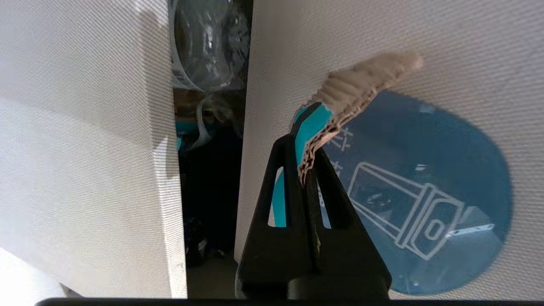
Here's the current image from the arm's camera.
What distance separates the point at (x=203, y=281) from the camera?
about 11.4 inches
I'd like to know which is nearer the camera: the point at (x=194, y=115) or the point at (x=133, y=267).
the point at (x=133, y=267)
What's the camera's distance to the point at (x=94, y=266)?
about 8.8 inches
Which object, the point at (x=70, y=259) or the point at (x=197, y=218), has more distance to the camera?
the point at (x=197, y=218)
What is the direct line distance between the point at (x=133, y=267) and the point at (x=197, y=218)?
about 4.3 inches
